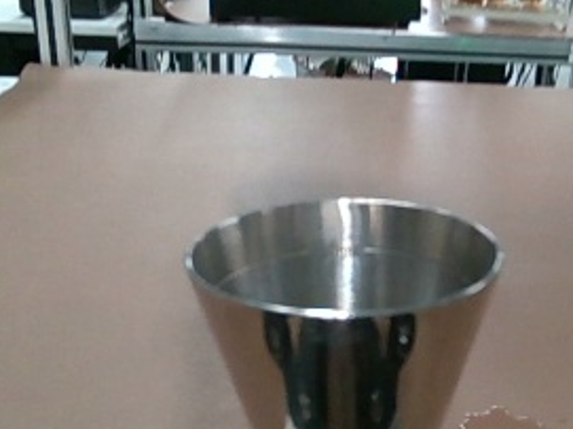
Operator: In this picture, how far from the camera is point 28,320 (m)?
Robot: About 0.546 m.
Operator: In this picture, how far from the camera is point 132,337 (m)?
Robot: About 0.524 m.
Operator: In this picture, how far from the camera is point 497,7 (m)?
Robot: About 2.104 m.
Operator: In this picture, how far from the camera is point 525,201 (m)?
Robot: About 0.772 m.
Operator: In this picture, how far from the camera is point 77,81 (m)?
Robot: About 1.235 m.
